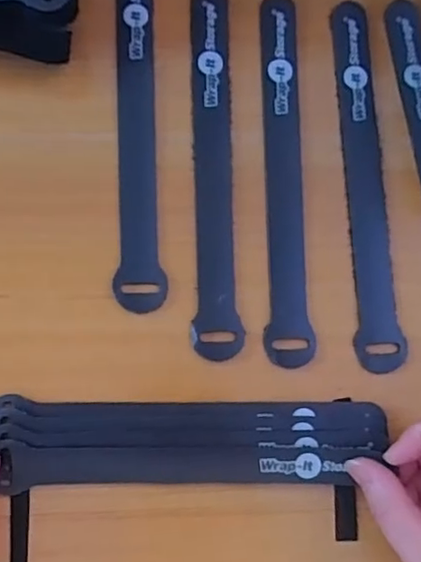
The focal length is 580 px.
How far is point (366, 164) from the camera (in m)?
0.32
